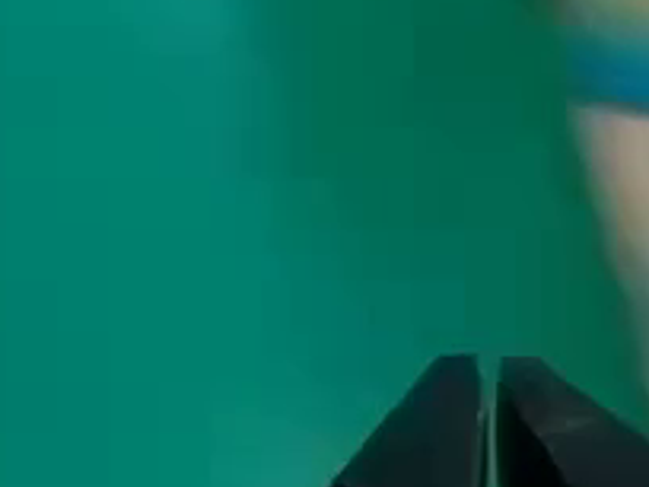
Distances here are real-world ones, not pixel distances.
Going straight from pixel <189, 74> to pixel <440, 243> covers 131 mm.
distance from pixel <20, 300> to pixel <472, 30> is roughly 210 mm
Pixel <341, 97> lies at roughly 420 mm from the camera.
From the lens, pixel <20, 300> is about 420 mm away.
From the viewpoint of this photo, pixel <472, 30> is 417 mm away.
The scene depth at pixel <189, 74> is 438 mm.
